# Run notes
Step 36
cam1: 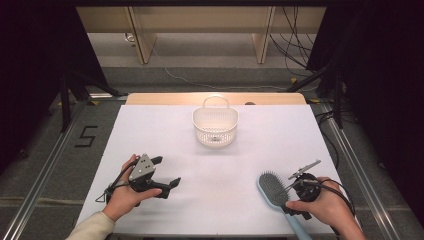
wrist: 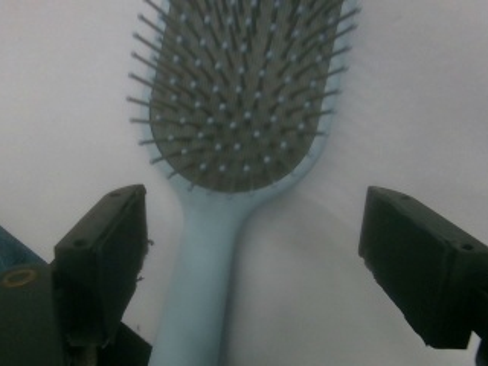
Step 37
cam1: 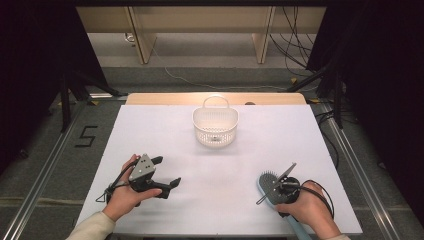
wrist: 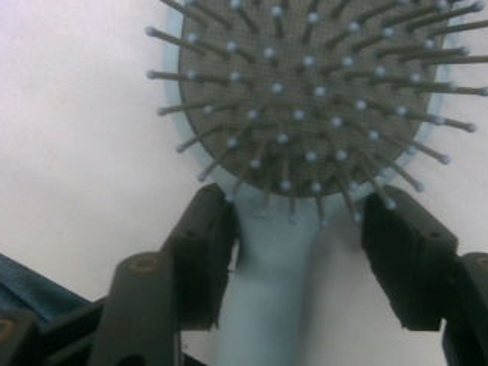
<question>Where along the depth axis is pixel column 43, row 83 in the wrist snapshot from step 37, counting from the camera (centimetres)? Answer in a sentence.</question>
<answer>The depth of pixel column 43, row 83 in the wrist snapshot from step 37 is 10.3 centimetres.</answer>
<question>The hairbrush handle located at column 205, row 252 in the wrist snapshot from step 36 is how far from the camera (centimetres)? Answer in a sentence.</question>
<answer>The hairbrush handle located at column 205, row 252 in the wrist snapshot from step 36 is at a depth of 12.9 centimetres.</answer>
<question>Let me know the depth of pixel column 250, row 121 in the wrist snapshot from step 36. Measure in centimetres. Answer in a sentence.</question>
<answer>The depth of pixel column 250, row 121 in the wrist snapshot from step 36 is 12.2 centimetres.</answer>
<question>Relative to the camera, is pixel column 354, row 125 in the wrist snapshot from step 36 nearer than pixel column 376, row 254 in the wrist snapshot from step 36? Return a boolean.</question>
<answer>false</answer>
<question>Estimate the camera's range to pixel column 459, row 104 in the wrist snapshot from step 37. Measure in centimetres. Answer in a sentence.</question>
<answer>In camera coordinates, pixel column 459, row 104 in the wrist snapshot from step 37 has a depth of 9.6 centimetres.</answer>
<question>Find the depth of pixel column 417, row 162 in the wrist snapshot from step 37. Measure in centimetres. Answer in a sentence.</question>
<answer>In camera coordinates, pixel column 417, row 162 in the wrist snapshot from step 37 has a depth of 10.1 centimetres.</answer>
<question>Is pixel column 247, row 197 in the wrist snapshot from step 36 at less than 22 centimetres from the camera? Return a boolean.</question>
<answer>true</answer>
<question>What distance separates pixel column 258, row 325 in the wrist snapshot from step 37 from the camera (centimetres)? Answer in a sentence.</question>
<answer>Along the camera's viewing axis, pixel column 258, row 325 in the wrist snapshot from step 37 is 9.8 centimetres out.</answer>
